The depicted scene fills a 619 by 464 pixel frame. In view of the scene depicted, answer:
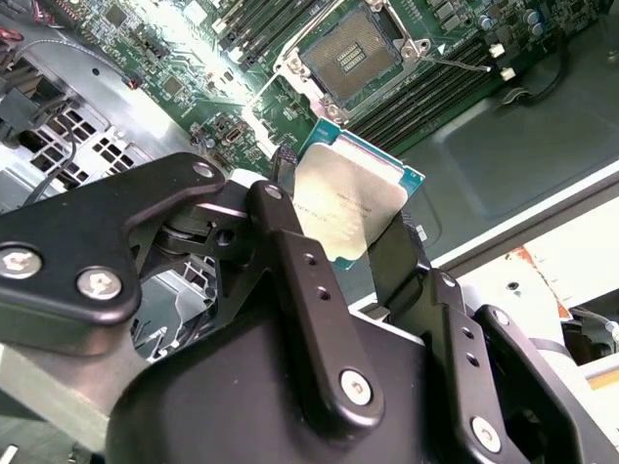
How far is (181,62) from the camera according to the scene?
29.4 centimetres

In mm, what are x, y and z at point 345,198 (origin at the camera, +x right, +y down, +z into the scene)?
(14, -12, 145)

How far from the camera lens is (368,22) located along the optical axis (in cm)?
27.4

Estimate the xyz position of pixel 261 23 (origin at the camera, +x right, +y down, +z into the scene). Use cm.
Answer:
(-3.4, -14.9, 27.4)

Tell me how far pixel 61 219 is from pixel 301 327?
0.155ft

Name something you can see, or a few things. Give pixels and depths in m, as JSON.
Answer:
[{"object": "cpu", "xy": [353, 207], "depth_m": 0.147}]

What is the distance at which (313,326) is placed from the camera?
0.069 m

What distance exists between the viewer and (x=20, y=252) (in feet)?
0.193

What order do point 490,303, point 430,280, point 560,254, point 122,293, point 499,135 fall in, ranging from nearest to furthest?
point 122,293 < point 430,280 < point 499,135 < point 490,303 < point 560,254

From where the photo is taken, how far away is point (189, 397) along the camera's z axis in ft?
0.180

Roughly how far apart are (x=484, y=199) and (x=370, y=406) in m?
0.205

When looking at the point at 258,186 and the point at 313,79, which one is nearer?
the point at 258,186

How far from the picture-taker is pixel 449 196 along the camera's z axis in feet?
0.850

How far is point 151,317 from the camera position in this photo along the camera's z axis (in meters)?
0.336

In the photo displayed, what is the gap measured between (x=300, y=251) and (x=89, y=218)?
0.043 meters

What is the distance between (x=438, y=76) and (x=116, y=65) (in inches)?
10.09

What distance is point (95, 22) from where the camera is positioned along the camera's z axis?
0.279 metres
